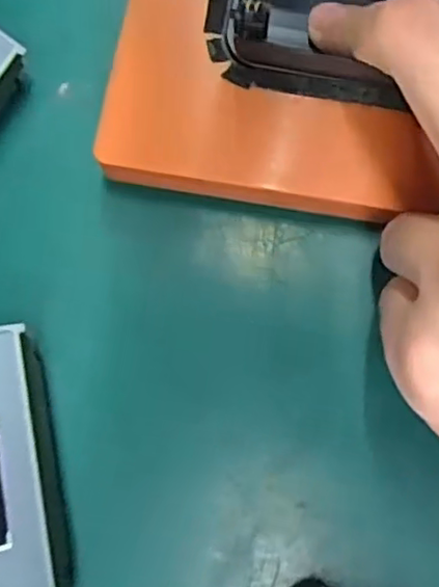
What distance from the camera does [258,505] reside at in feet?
0.604

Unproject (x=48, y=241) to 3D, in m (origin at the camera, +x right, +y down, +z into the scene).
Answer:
(-0.051, -0.016, 0.198)

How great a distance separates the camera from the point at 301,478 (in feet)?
0.611

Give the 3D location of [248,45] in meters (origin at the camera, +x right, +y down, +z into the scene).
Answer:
(0.008, -0.073, 0.185)

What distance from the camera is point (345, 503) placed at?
0.185m

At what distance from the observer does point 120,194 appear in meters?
0.200

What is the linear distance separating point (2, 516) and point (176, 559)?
48mm

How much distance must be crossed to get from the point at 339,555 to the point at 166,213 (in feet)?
0.358

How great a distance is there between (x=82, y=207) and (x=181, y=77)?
50 mm

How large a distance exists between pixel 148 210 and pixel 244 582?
4.24 inches

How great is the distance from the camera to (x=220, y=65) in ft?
0.602

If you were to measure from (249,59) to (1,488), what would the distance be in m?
0.132

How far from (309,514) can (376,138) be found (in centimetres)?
10.5

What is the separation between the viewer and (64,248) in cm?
19.9

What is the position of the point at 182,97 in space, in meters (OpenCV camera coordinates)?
(-0.011, -0.057, 0.183)

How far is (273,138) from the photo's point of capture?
0.180 metres

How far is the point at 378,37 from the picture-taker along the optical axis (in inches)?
5.59

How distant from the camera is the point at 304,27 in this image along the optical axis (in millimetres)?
185
